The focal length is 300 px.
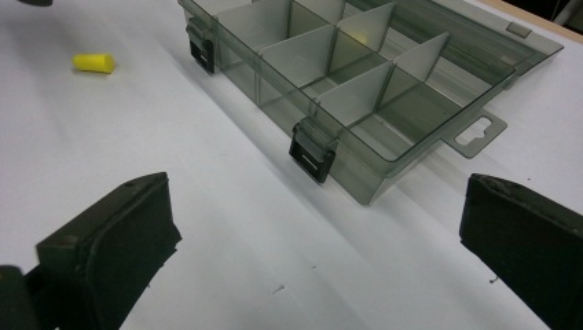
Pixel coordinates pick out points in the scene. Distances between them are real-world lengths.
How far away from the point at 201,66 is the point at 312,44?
0.09 metres

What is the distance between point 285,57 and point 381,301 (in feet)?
0.48

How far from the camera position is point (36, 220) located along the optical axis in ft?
0.46

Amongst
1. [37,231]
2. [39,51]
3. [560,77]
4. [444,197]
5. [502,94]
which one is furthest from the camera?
[560,77]

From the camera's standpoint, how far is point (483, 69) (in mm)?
199

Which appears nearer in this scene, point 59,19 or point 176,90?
point 176,90

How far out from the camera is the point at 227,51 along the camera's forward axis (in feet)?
0.63

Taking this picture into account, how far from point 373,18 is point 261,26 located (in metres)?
0.08

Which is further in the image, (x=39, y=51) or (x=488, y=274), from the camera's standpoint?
(x=39, y=51)

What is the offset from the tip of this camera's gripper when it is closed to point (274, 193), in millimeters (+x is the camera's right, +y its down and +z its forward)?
(-18, 9, 49)

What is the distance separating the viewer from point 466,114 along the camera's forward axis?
15.8 centimetres

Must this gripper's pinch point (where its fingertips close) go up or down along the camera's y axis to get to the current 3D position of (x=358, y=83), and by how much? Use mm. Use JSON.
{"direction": "up", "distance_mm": 52}

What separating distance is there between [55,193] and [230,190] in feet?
0.29

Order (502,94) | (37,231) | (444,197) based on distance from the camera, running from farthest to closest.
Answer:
(502,94)
(444,197)
(37,231)

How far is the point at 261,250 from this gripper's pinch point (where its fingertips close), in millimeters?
51

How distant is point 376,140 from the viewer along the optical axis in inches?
7.52

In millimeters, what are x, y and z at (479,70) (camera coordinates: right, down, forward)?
(128, -64, 202)

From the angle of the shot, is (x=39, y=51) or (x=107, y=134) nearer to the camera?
(x=107, y=134)

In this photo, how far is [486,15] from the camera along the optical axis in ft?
1.03

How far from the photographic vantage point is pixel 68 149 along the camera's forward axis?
167 millimetres

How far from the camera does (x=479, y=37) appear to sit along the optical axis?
289mm

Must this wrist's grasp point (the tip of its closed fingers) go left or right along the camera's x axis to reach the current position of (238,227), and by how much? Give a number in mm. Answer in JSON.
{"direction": "left", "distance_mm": 35}

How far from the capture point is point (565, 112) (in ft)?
0.75

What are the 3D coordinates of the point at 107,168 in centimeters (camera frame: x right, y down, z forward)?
(-10.0, 0.2, 16.2)

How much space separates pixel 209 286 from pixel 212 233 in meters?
0.03

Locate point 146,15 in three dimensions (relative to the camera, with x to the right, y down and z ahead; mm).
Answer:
(-126, -130, 259)

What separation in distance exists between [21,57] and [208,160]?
0.17 metres
